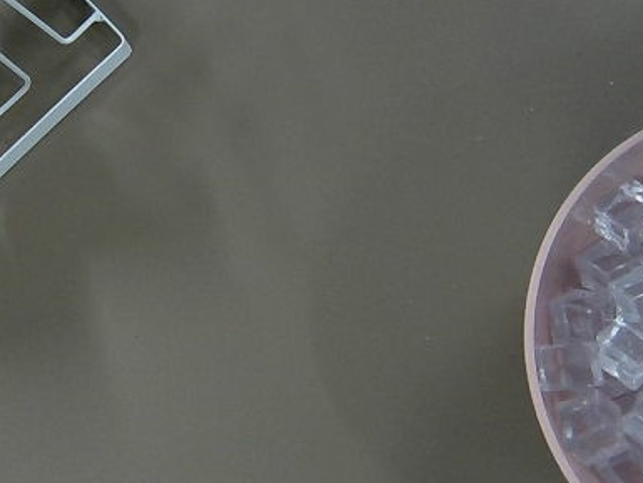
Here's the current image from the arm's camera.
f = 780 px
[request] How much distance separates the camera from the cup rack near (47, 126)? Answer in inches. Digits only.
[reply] 17
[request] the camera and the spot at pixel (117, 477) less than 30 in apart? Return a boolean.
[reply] true
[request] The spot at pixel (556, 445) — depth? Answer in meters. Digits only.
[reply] 0.32
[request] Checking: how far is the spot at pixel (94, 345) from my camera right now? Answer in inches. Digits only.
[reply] 16
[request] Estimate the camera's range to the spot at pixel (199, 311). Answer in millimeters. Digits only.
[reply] 419
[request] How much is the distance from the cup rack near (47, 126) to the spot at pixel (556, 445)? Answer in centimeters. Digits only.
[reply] 32
